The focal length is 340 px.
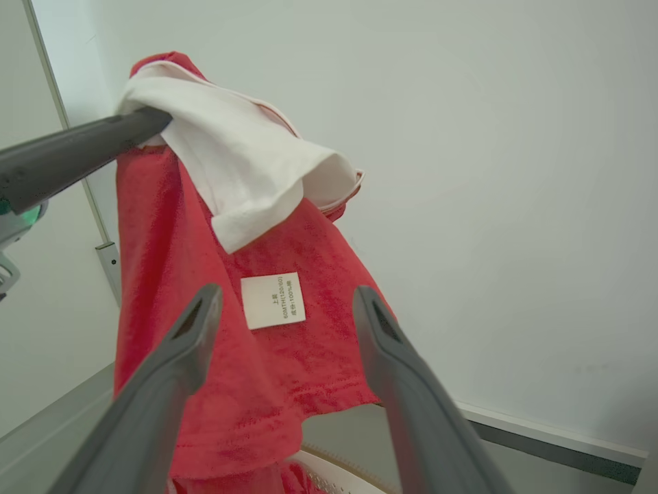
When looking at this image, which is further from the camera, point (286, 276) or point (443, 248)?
point (443, 248)

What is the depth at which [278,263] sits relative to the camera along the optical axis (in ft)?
0.55

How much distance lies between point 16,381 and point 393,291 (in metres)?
0.79

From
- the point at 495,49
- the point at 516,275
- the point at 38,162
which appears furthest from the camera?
the point at 516,275

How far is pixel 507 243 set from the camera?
498 mm

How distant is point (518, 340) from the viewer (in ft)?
1.77

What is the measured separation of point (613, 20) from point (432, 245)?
1.041 feet

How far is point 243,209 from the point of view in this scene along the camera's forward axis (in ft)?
0.46

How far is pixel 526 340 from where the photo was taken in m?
0.53

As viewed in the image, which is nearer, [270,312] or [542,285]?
[270,312]

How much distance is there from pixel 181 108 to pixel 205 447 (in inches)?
5.92

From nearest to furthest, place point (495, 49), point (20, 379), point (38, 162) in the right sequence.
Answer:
1. point (38, 162)
2. point (495, 49)
3. point (20, 379)

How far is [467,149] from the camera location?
18.94 inches

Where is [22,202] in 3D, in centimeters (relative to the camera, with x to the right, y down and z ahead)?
(-12.6, -1.9, 12.5)

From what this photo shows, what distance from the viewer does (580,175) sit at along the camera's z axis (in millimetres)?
434

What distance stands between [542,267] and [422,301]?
18.0 cm

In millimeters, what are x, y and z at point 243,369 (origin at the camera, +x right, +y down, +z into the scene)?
(-37, 52, 136)

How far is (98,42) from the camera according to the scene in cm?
74.5

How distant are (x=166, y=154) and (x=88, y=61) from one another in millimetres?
835

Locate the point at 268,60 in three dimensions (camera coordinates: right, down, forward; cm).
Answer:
(-10.2, -30.7, 56.6)

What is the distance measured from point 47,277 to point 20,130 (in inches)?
12.35

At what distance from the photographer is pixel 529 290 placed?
1.665 feet

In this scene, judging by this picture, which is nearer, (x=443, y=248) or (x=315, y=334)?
(x=315, y=334)
